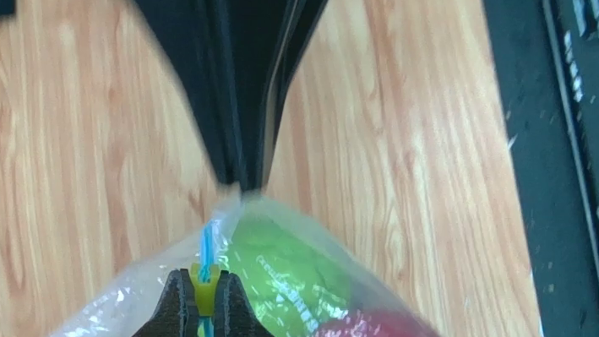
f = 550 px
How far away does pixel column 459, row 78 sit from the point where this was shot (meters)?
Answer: 0.37 metres
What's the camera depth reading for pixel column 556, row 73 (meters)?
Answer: 0.37 metres
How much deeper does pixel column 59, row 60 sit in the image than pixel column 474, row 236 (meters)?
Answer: 0.06 metres
